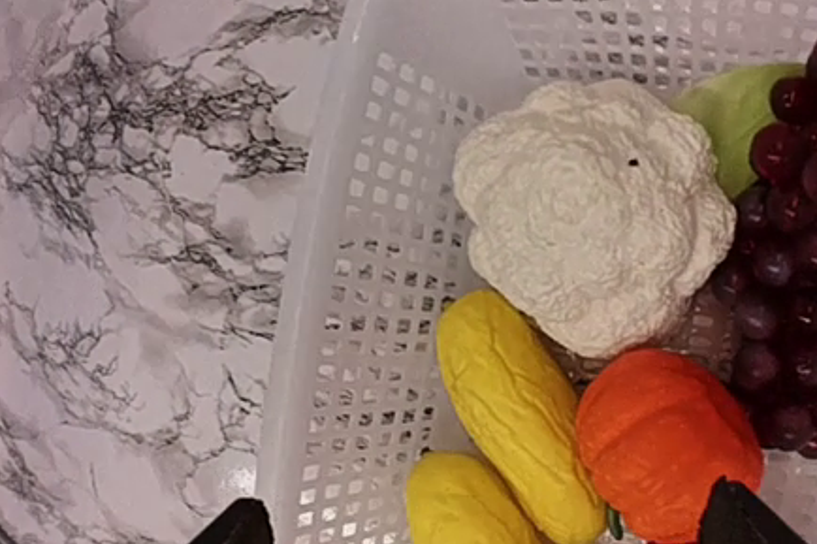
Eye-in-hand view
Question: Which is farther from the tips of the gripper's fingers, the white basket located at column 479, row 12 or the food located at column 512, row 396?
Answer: the white basket

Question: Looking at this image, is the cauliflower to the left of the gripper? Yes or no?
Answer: no

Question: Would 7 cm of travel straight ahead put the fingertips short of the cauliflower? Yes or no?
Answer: yes

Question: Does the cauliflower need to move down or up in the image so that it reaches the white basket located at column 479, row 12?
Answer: up

